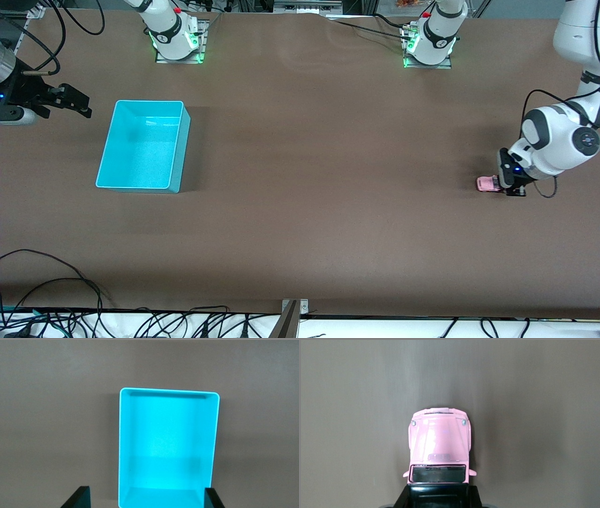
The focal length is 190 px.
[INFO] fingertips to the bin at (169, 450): 0.39 meters
